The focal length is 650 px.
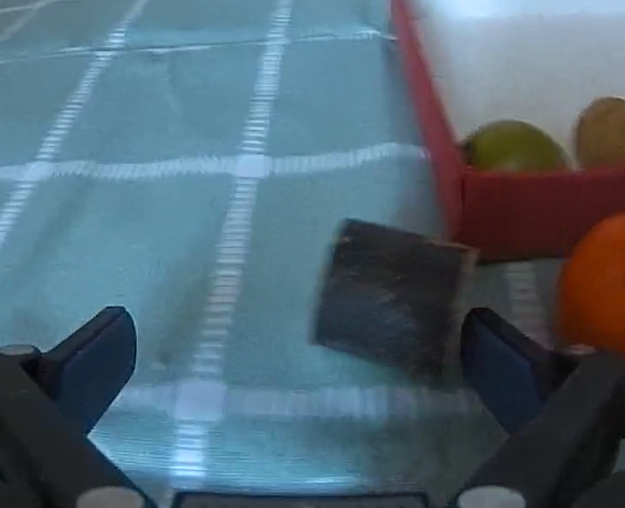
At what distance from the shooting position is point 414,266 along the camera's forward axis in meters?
0.147

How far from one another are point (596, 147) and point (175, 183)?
14.6 cm

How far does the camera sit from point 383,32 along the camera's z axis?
1.010 ft

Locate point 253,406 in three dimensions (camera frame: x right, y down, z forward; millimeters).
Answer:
(-14, 38, 159)

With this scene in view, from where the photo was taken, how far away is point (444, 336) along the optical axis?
14.5 cm

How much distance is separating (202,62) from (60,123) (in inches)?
2.95

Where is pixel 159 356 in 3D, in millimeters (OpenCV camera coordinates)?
(-41, 28, 172)

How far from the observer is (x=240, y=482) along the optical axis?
14.4cm

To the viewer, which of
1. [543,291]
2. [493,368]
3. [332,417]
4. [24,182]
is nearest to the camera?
[493,368]

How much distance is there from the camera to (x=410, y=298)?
0.145 meters

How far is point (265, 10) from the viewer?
0.340m

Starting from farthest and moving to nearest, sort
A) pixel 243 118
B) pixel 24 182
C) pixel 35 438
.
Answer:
1. pixel 243 118
2. pixel 24 182
3. pixel 35 438

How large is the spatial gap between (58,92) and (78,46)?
0.164 ft

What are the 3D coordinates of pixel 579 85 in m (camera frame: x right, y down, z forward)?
(0.114, -0.069, 0.254)

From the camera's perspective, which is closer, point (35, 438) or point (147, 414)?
point (35, 438)

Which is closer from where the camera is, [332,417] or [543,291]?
[332,417]

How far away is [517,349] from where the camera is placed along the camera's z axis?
11.4 centimetres

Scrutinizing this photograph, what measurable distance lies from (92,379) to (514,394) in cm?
7.9

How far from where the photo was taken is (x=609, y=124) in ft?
0.631

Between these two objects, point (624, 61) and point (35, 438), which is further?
point (624, 61)

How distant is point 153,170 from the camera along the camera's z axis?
0.238 meters

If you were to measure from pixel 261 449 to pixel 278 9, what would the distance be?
0.869ft

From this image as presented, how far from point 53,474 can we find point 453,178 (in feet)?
0.440
